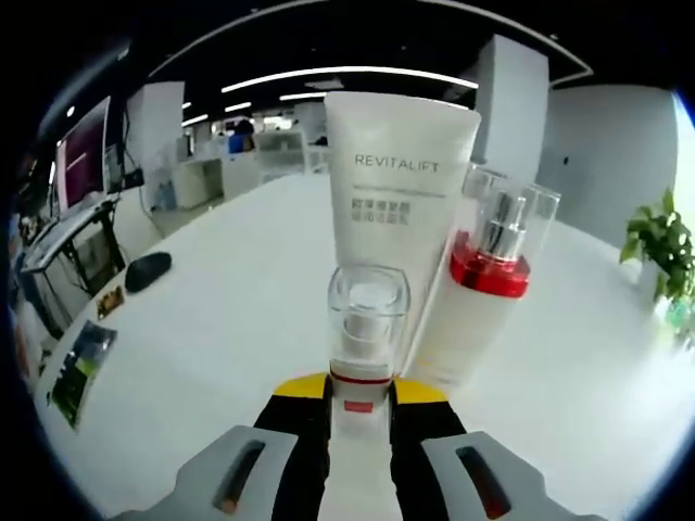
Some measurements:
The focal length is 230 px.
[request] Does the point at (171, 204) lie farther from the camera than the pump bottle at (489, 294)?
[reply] Yes.
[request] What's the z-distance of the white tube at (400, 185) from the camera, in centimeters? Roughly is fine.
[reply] 8 centimeters.
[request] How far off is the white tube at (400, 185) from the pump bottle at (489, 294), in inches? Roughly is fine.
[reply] 2 inches.
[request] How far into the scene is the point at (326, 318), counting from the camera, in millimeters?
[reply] 234 millimeters.
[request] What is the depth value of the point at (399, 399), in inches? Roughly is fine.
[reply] 3 inches.
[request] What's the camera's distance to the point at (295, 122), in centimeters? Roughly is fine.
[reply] 372 centimeters.
